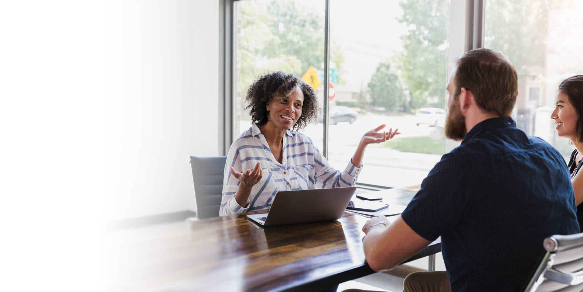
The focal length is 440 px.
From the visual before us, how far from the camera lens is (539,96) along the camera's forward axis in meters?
2.78

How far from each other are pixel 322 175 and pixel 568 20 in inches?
69.9

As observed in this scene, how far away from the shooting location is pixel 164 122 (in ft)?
15.2

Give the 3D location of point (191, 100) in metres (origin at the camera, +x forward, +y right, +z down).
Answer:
(4.83, -1.10, -0.50)

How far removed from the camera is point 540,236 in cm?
107

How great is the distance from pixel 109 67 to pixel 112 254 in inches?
132

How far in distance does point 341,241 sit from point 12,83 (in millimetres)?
3426

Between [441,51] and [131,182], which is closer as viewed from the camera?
[441,51]

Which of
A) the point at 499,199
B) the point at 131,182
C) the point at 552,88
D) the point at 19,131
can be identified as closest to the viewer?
the point at 499,199

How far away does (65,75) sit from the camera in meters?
3.96

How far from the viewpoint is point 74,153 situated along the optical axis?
404 centimetres

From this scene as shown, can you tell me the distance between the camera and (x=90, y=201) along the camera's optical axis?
416 centimetres

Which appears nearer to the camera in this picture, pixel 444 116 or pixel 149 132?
pixel 444 116

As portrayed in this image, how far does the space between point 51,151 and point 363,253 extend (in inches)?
137

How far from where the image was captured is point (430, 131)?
3.28 metres

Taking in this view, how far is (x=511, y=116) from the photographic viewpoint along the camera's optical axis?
1324 millimetres

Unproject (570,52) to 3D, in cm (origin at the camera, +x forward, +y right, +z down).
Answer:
(263, 167, -56)

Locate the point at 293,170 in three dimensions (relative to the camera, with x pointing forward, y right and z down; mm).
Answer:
(2164, 8, 120)

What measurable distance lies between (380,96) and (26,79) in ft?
9.78

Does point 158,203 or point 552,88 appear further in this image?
point 158,203

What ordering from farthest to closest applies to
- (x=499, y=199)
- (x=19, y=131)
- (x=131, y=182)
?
(x=131, y=182)
(x=19, y=131)
(x=499, y=199)

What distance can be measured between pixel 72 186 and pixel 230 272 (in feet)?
11.2

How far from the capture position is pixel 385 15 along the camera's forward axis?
3480 mm
